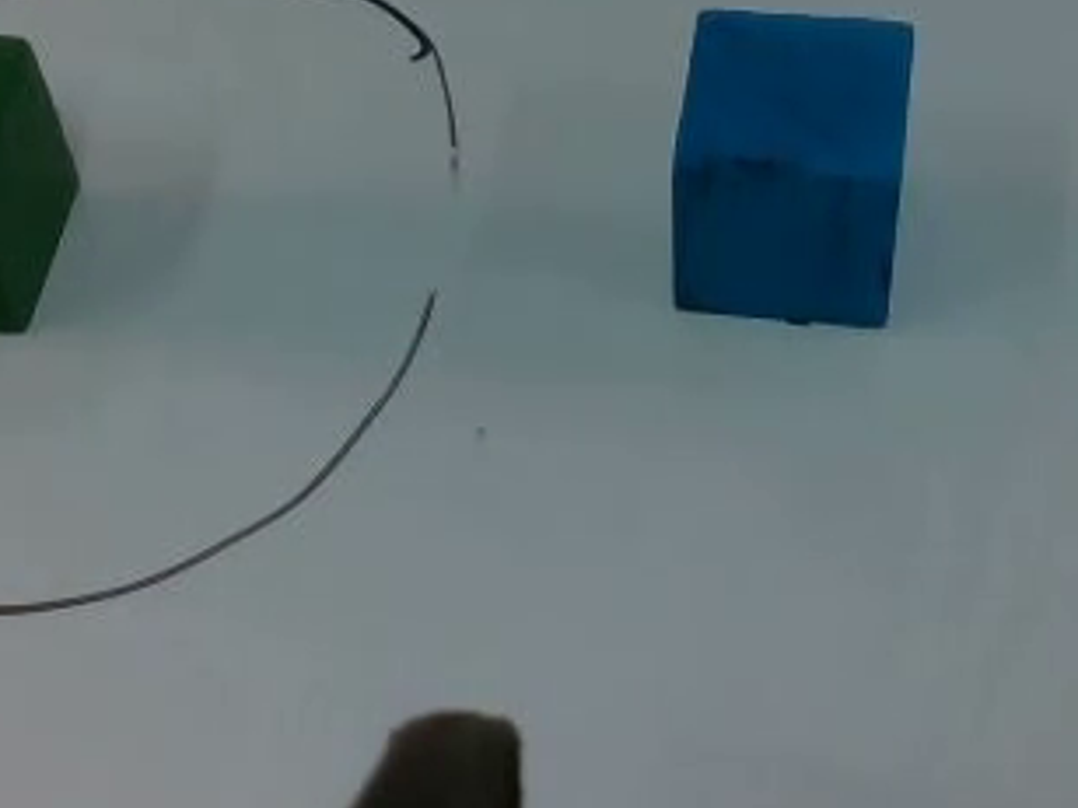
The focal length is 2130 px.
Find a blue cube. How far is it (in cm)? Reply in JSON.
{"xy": [796, 99], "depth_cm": 45.5}
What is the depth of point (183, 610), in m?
0.44
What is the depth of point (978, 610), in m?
0.43
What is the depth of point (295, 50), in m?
0.55
